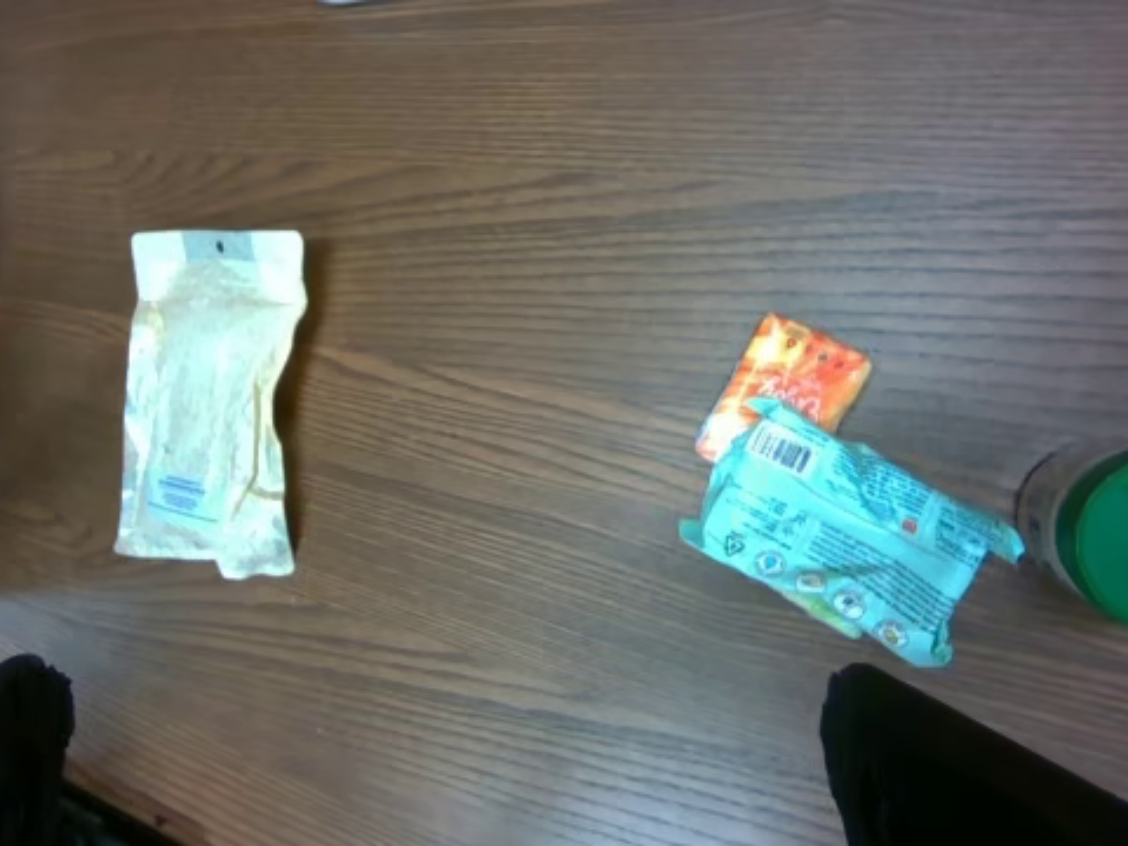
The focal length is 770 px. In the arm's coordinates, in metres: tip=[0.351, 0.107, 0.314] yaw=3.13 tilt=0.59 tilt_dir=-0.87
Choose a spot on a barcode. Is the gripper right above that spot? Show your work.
Barcode: at (788, 454)
Going straight down, the gripper lands at: (708, 498)
Error right in the picture ≈ 0.035 m
Error up in the picture ≈ 0.021 m
Picture right, in the arm's axes = (cos(yaw), sin(yaw)) = (cos(3.13), sin(3.13)) = (-1.000, 0.012)
Picture up, in the arm's axes = (-sin(yaw), cos(yaw)) = (-0.012, -1.000)
Move = error right · picture right + error up · picture up = 0.035 · (-1.000, 0.012) + 0.021 · (-0.012, -1.000) = (-0.035, -0.021) m
New position = tip + move = (0.351, 0.107) + (-0.035, -0.021) = (0.316, 0.086) m
Distance to move = √((-0.035)² + (-0.021)²) = 0.041 m
Lined up (within 0.02 m)? 0.041 ≥ 0.02, so no
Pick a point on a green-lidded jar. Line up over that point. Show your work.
Green-lidded jar: at (1117, 506)
Going straight down, the gripper lands at: (708, 498)
Error right in the picture ≈ 0.139 m
Error up in the picture ≈ 0.008 m
Picture right, in the arm's axes = (cos(yaw), sin(yaw)) = (cos(3.13), sin(3.13)) = (-1.000, 0.012)
Picture up, in the arm's axes = (-sin(yaw), cos(yaw)) = (-0.012, -1.000)
Move = error right · picture right + error up · picture up = 0.139 · (-1.000, 0.012) + 0.008 · (-0.012, -1.000) = (-0.139, -0.006) m
New position = tip + move = (0.351, 0.107) + (-0.139, -0.006) = (0.212, 0.101) m
Distance to move = √((-0.139)² + (-0.006)²) = 0.139 m
Lined up before the move (within 0.02 m)? 0.139 ≥ 0.02, so no
